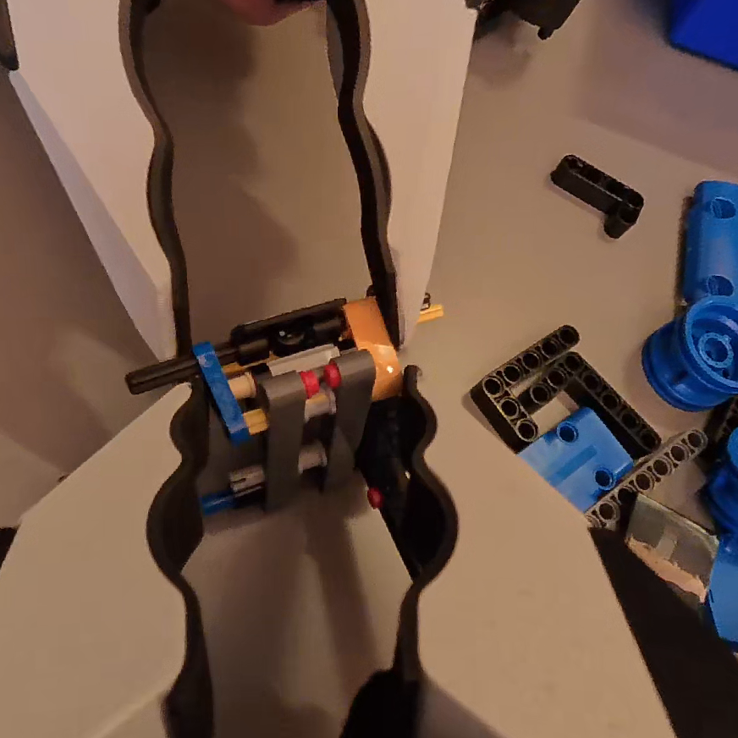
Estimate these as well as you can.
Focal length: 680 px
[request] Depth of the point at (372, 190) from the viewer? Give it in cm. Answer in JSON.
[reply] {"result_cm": 13.9}
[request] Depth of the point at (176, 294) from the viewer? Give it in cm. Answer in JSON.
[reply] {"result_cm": 13.6}
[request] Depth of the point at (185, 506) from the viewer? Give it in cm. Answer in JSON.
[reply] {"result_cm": 10.1}
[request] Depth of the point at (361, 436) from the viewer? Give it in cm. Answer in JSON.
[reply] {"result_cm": 15.9}
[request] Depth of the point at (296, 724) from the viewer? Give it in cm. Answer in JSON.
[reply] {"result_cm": 15.7}
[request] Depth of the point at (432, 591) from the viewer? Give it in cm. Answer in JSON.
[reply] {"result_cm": 8.1}
